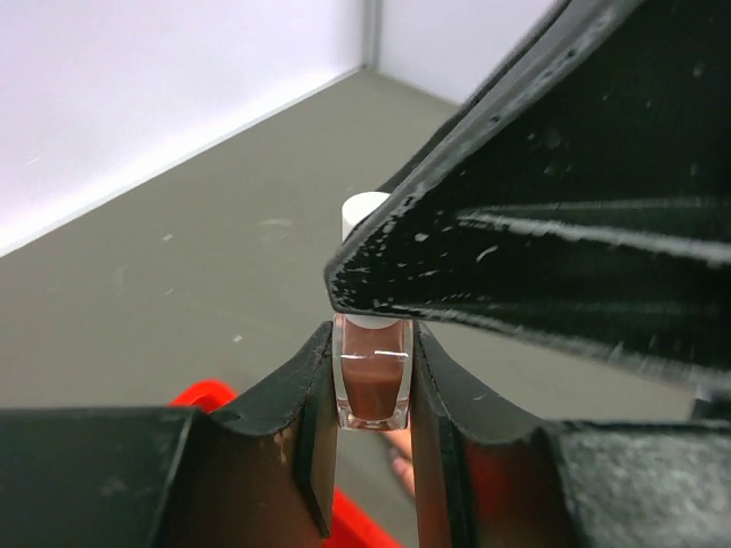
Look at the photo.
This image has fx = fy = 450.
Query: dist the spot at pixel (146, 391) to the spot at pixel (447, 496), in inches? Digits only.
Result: 17.2
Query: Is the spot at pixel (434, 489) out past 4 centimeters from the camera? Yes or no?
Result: Yes
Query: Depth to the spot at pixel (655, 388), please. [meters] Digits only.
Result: 0.452
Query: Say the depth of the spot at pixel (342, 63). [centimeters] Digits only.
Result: 87.7
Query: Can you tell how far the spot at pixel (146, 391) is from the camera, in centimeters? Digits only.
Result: 42.5
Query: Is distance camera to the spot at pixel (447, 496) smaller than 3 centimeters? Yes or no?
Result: No
